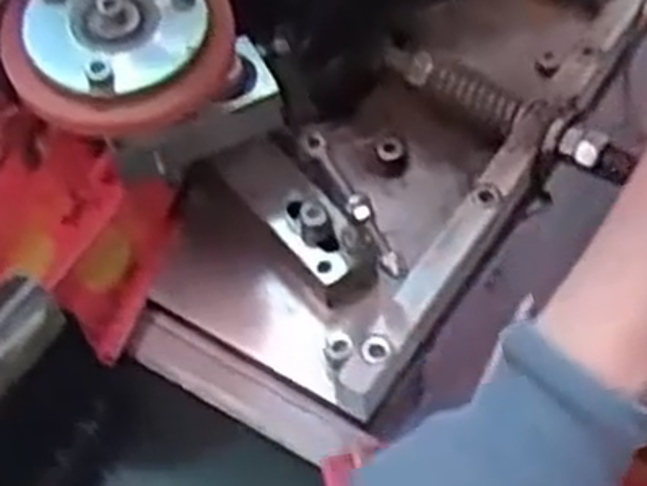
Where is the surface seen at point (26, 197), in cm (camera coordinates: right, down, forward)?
(-12.9, -2.0, 53.5)

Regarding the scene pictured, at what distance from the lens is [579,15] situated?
58.7cm

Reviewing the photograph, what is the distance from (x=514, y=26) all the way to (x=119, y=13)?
218 mm

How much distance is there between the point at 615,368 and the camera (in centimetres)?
35.9

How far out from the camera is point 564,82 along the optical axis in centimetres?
55.9

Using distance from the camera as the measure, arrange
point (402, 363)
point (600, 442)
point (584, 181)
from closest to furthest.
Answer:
point (600, 442) → point (402, 363) → point (584, 181)

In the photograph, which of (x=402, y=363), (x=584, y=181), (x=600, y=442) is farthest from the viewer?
(x=584, y=181)

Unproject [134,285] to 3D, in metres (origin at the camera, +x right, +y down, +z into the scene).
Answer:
(-0.084, 0.019, 0.541)

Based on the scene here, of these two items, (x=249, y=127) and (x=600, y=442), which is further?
(x=249, y=127)

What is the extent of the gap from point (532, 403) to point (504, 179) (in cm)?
17.6

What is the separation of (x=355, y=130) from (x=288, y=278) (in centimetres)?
8.5

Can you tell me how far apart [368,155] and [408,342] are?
119mm

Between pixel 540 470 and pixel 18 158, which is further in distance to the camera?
pixel 18 158

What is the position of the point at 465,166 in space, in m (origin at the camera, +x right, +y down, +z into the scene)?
(0.067, -0.036, 0.564)

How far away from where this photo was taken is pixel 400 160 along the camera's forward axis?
1.845ft

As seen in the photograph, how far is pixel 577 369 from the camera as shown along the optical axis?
360 mm

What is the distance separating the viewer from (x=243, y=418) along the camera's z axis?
20.04 inches

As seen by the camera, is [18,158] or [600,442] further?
[18,158]

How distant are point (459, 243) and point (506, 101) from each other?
0.269 feet

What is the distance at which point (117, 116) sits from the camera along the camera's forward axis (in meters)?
0.443

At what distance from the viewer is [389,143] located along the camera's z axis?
21.81 inches

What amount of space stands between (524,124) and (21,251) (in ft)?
0.741

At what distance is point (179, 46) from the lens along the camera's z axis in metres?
0.448
